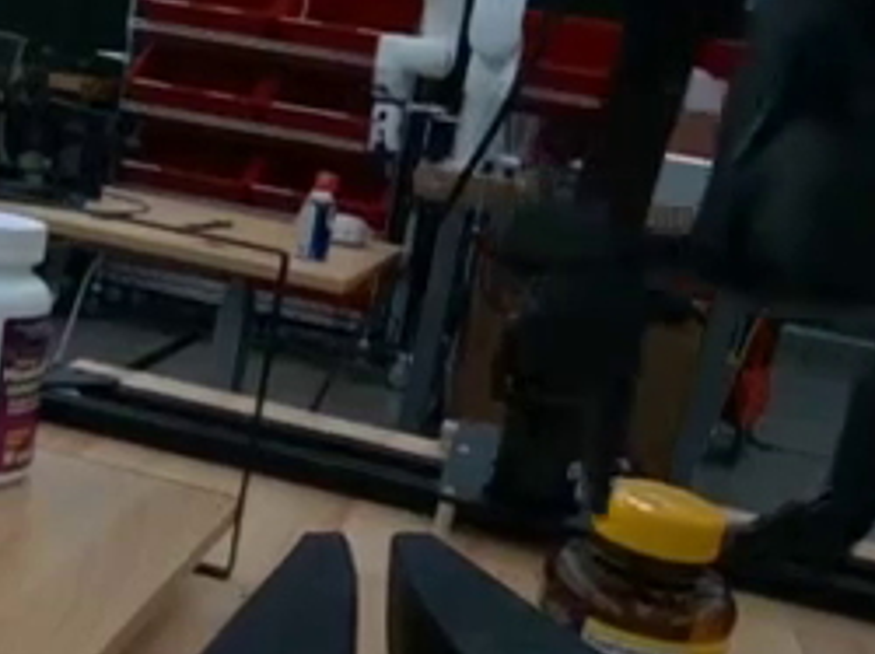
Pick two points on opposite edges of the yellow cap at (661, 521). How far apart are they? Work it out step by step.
Actual size ≈ 4.0 cm
Endpoints: (610, 509), (722, 537)
Size in pixels = √((722 - 610)² + (537 - 509)²) = 115 px
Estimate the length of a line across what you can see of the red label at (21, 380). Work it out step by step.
Actual size ≈ 7.7 cm
Endpoints: (11, 468), (29, 319)
Size in pixels = √((29 - 11)² + (468 - 319)²) = 150 px
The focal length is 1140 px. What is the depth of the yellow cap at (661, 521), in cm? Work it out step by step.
Depth = focal length × actual size / size in pixels = 1140 × 4.0 / 115 = 39.7 cm
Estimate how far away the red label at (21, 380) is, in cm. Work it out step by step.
Depth = focal length × actual size / size in pixels = 1140 × 7.7 / 150 = 58.5 cm
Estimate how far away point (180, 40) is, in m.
3.76
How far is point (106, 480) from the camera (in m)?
0.60
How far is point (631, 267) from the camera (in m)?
0.66
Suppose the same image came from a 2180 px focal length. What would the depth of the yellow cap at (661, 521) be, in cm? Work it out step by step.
Depth = focal length × actual size / size in pixels = 2180 × 4.0 / 115 = 75.8 cm
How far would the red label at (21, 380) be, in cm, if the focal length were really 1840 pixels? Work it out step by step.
Depth = focal length × actual size / size in pixels = 1840 × 7.7 / 150 = 94.5 cm
